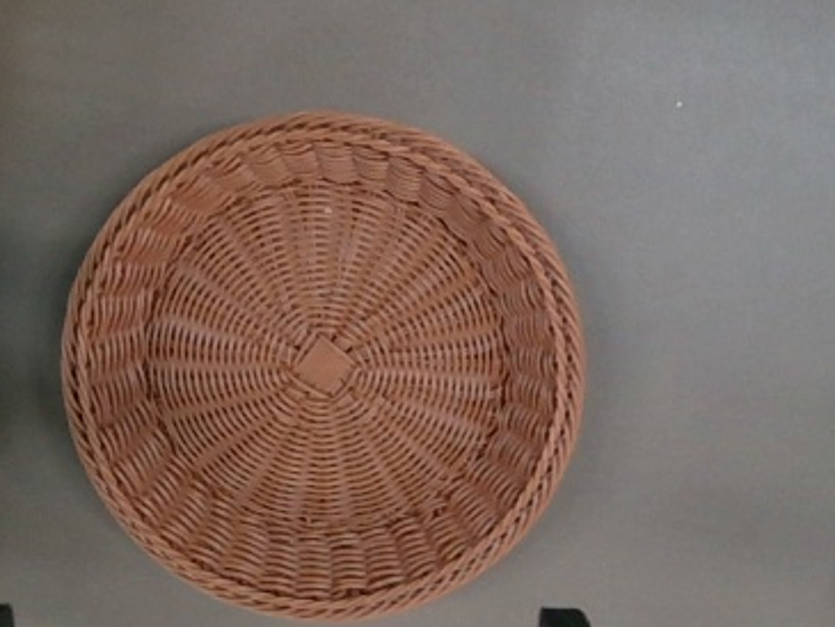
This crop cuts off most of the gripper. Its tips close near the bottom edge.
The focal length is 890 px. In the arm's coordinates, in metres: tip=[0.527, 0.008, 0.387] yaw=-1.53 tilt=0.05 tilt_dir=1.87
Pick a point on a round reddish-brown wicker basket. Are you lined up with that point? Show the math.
Round reddish-brown wicker basket: at (321, 362)
Where the gripper would land: (356, 313)
Gap right in the picture ≈ -0.021 m
Gap up in the picture ≈ -0.029 m
Picture right, in the arm's axes = (cos(yaw), sin(yaw)) = (cos(-1.53), sin(-1.53)) = (0.041, -0.999)
Picture up, in the arm's axes = (-sin(yaw), cos(yaw)) = (0.999, 0.041)
Move = gap right · picture right + gap up · picture up = -0.021 · (0.041, -0.999) + (-0.029) · (0.999, 0.041) = (-0.030, 0.020) m
Target = tip + move = (0.527, 0.008) + (-0.030, 0.020) = (0.497, 0.028) m
Distance to move = √((-0.030)² + 0.020²) = 0.036 m
Lined up (within 0.02 m)? 0.036 ≥ 0.02, so no
